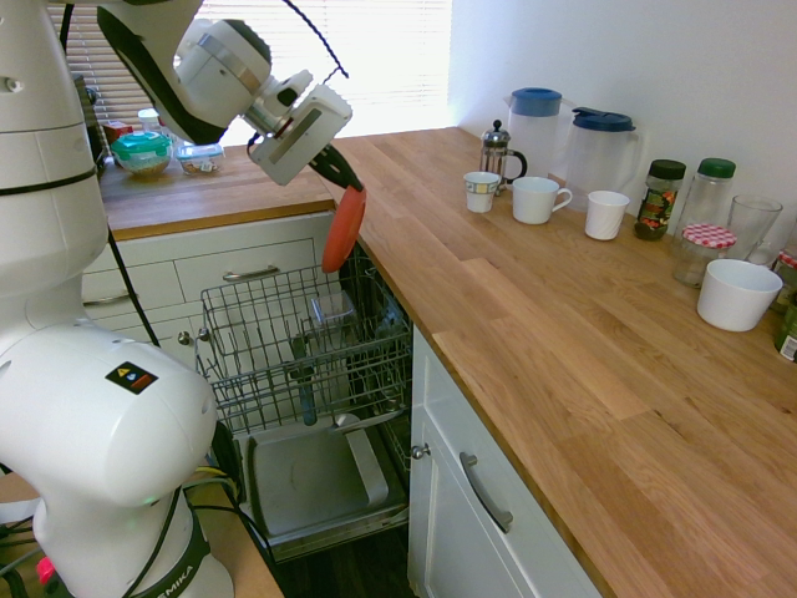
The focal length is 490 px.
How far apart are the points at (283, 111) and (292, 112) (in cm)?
1.4
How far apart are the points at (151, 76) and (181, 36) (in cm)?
5.9
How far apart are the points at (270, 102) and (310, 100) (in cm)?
6.3
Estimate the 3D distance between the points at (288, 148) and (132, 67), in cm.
30.6
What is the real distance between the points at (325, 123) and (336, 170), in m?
0.088
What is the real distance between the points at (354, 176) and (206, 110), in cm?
28.3
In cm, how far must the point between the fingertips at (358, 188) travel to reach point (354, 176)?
2.4
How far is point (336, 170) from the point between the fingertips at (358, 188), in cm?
5.3
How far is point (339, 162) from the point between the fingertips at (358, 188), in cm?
6.0
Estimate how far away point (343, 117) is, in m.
0.779
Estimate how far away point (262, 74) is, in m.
0.693
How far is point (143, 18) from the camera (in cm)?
48.0
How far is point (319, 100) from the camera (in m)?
0.760
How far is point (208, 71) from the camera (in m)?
0.655
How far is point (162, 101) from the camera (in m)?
0.600
